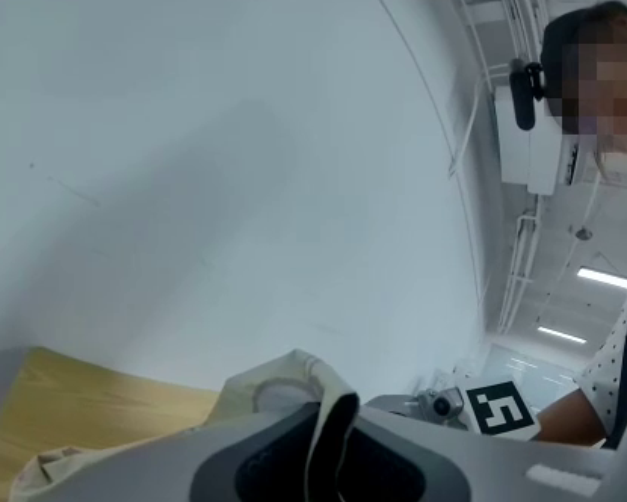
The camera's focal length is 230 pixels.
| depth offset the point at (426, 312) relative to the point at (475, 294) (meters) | -1.062 |
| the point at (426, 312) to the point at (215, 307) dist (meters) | 1.202 |
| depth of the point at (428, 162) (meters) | 0.994 |
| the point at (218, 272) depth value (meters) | 0.430 |
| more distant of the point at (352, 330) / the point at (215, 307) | point at (352, 330) |
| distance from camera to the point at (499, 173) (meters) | 1.993 |
